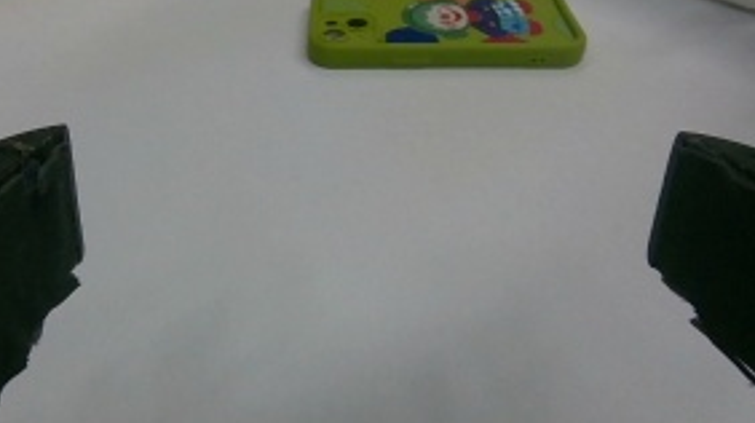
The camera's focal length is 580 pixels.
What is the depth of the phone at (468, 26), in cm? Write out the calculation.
True size ≈ 14.9 cm
Endpoints: (309, 26), (579, 26)
Size in pixels = 579 - 309 = 270 px
Depth = focal length × true size / size in pixels = 580 × 14.9 / 270 = 32.0 cm
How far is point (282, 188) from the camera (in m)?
0.248
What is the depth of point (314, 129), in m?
0.277
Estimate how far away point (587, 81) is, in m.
0.301
